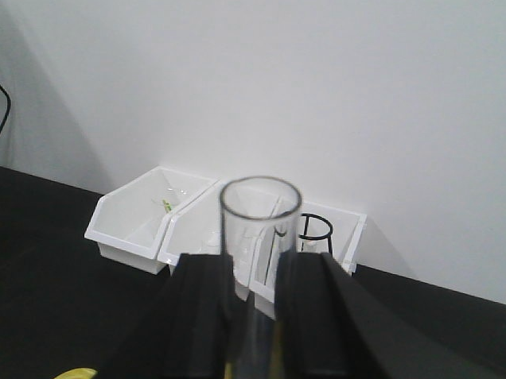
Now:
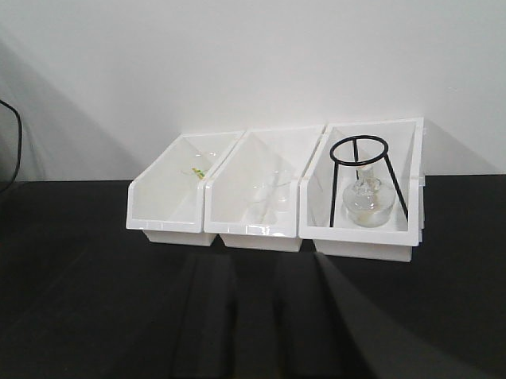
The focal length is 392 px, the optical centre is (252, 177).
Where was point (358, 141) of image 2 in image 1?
[310, 218]
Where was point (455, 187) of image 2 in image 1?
[378, 280]
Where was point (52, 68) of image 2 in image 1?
[61, 73]
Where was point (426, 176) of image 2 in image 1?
[358, 265]
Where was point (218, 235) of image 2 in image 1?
[167, 266]
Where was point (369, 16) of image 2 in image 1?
[344, 123]
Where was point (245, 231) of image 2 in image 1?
hidden
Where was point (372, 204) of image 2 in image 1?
hidden
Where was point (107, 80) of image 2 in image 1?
[109, 100]
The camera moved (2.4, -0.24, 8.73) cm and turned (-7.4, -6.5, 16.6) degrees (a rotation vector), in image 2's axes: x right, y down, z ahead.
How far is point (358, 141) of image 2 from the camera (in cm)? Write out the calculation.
Same point in image 1: (310, 218)
Lens distortion: small
With the camera's turn undone = (310, 218) rotated by (7.4, 6.5, -16.6) degrees = (358, 143)
Parallax in y = 143 - 141 = 2 px, too small to triangulate
Depth by eye: about 62.7 cm
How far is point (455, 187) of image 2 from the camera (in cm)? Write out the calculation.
Same point in image 1: (378, 280)
Lens distortion: small
With the camera's turn undone = (378, 280) rotated by (7.4, 6.5, -16.6) degrees = (444, 184)
Parallax in x = 444 - 455 = -11 px
Pixels from centre = 444 - 252 = 192 px
Depth = (focal length * move right - pixels from centre * move ahead) / parallax = (392 * 2.4 - 192 * 8.73) / (-11) = (940.8 - 1676.16) / (-11) = -735.36 / (-11) = 66.9 cm
